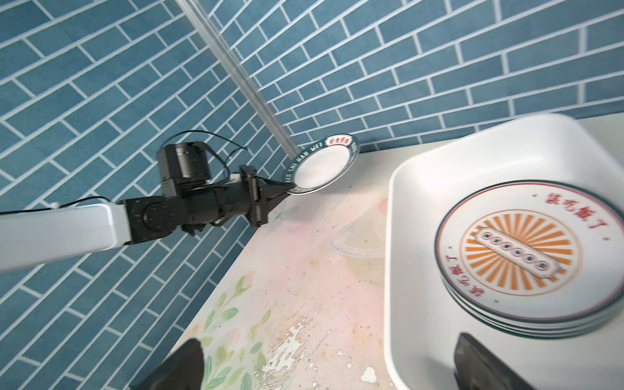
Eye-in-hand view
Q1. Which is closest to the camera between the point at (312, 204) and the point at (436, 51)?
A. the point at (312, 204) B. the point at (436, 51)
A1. B

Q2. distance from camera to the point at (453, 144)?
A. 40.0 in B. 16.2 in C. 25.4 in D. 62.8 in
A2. B

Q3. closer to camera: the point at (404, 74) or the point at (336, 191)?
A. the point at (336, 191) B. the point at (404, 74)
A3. B

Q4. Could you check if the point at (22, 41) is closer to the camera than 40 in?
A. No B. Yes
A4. B

